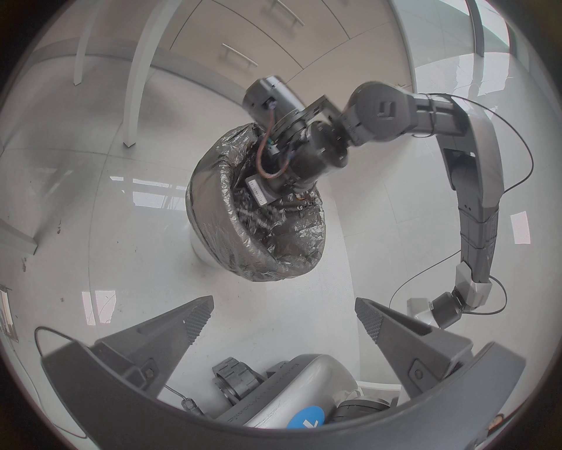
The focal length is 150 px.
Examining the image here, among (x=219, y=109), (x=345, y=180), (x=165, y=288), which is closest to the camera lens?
(x=165, y=288)

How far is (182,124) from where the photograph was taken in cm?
37.7

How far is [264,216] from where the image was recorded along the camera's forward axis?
0.310m

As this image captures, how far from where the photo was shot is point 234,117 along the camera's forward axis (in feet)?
1.856

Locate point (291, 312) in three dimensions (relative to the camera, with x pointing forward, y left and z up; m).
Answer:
(0.513, -0.038, -0.324)

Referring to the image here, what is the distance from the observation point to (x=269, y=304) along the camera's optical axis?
457 mm

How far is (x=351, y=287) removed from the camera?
99.0cm

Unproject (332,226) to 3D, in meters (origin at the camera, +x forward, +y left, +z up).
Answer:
(0.996, -0.350, -0.010)

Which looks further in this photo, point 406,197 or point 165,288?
point 406,197

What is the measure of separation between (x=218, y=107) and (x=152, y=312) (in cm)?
73.1

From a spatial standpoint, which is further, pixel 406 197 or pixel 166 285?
pixel 406 197

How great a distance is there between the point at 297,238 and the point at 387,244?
90.4 centimetres

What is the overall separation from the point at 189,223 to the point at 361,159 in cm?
117.9

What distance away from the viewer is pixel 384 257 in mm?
884

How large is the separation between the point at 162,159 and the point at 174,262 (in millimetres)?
273

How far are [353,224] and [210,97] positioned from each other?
44.68 inches

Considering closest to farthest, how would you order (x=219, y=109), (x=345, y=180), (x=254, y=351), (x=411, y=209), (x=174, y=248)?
(x=174, y=248)
(x=254, y=351)
(x=219, y=109)
(x=411, y=209)
(x=345, y=180)

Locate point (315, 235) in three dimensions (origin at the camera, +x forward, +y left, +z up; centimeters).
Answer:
(29.0, -6.6, -2.0)

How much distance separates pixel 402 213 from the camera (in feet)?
2.676

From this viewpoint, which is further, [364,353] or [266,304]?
[364,353]

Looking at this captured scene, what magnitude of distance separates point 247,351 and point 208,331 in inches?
5.22

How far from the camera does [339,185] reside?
1.133 metres

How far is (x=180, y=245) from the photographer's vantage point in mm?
318
